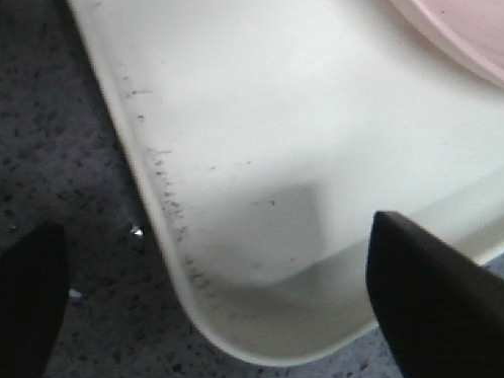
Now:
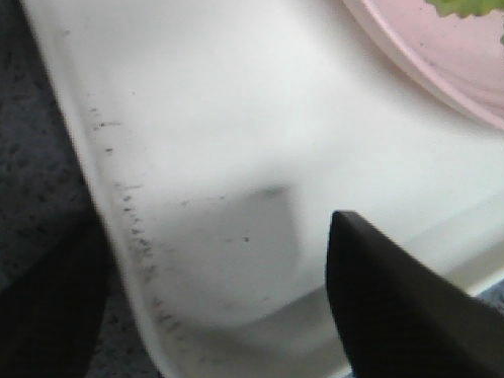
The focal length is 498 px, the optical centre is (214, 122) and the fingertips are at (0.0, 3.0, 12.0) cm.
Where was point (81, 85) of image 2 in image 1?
[114, 54]
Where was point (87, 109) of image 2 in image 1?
[120, 78]
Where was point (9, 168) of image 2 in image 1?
[47, 135]
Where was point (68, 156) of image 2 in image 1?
[102, 123]
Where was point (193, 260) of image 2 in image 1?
[222, 222]
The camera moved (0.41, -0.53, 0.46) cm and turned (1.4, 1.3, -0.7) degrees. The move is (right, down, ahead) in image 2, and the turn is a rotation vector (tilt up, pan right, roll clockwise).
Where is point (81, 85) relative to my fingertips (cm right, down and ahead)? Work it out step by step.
Match in image 1: (114, 54)
Lens distortion: small
Corrected for the turn = (114, 54) rotated by (-1.4, -1.3, 0.7) degrees = (103, 65)
Parallax in x = 103 - 81 = 22 px
Pixels from centre = 103 - 214 = -111 px
Depth = (focal length · move right - pixels from centre · move ahead) / parallax = (498 · 0.41 - (-111) · 0.46) / 22 = (204.18 - (-51.06)) / 22 = 255.24 / 22 = 11.6 cm
Right of the camera = (x - centre x) · depth / focal length = (81 - 214) · 11.6 / 498 = -3.1 cm
Down from the camera = (y - centre y) · depth / focal length = (85 - 122) · 11.6 / 498 = -0.9 cm
From the fingertips = (right, down, depth) - fingertips = (-3.1, -0.9, 11.6) - (0.0, 3.0, 12.0) = (-3.1, -3.9, -0.4) cm
Would closing now pinch that exact spot? no
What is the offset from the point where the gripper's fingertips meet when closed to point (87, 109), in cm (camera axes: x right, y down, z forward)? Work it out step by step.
Match in image 1: (120, 78)
Lens distortion: small
Corrected for the turn = (120, 78) rotated by (-1.4, -1.3, 0.7) degrees = (109, 89)
Parallax in x = 109 - 87 = 22 px
Pixels from centre = 109 - 214 = -105 px
Depth = (focal length · move right - pixels from centre · move ahead) / parallax = (498 · 0.41 - (-105) · 0.46) / 22 = (204.18 - (-48.3)) / 22 = 252.48 / 22 = 11.5 cm
Right of the camera = (x - centre x) · depth / focal length = (87 - 214) · 11.5 / 498 = -2.9 cm
Down from the camera = (y - centre y) · depth / focal length = (109 - 122) · 11.5 / 498 = -0.3 cm
From the fingertips = (right, down, depth) - fingertips = (-2.9, -0.3, 11.5) - (0.0, 3.0, 12.0) = (-2.9, -3.3, -0.5) cm
Would closing now pinch that exact spot? no
